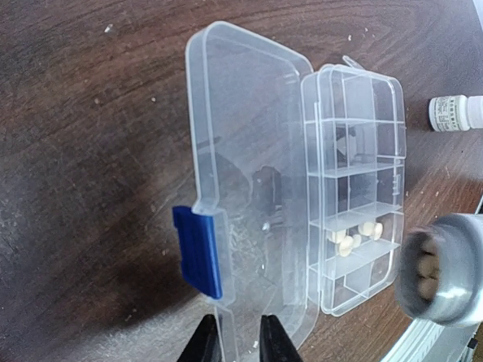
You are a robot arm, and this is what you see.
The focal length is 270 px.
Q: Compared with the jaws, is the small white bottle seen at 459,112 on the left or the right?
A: Right.
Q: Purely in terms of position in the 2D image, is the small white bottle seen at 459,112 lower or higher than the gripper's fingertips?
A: Higher.
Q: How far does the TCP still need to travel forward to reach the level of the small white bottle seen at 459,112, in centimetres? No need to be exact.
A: Roughly 11 centimetres.
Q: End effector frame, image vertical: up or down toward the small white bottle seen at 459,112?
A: Up.
